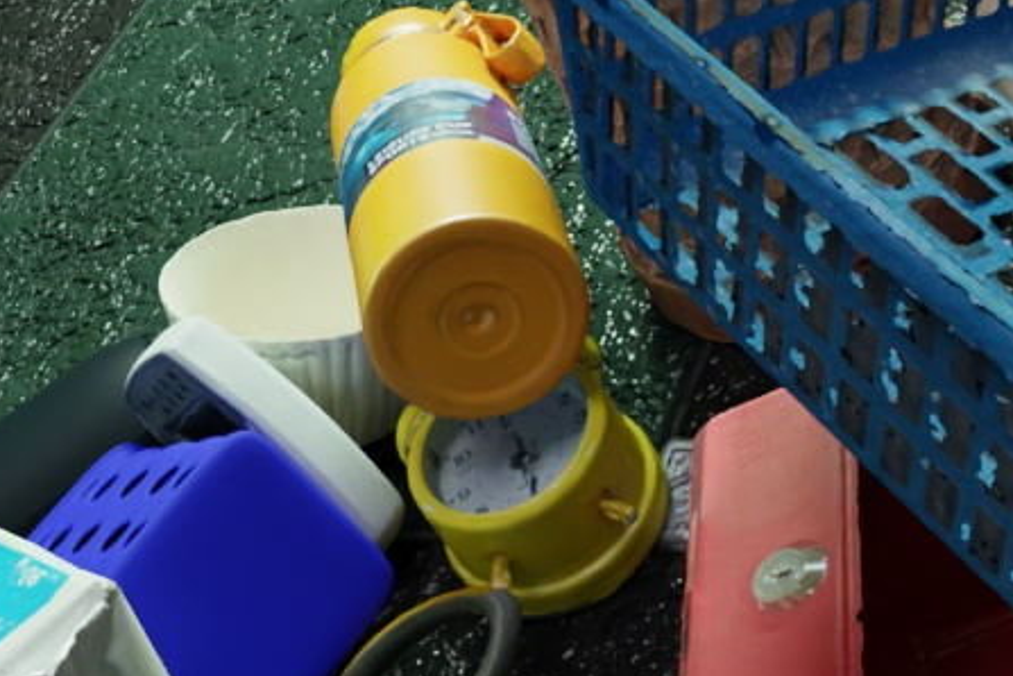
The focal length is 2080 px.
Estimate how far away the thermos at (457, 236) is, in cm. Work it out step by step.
Edges: (418, 7), (491, 419)
Real span across the line of sight: about 15.6 cm
Span in the image = sqrt((491 - 418)^2 + (419 - 7)^2) = 418 px
Depth = focal length * real span / span in the image = 2080 * 15.6 / 418 = 77.6 cm
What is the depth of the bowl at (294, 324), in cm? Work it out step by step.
Edges: (288, 208), (363, 445)
Real span across the line of sight: about 9.8 cm
Span in the image = sqrt((363 - 288)^2 + (445 - 208)^2) = 249 px
Depth = focal length * real span / span in the image = 2080 * 9.8 / 249 = 81.9 cm
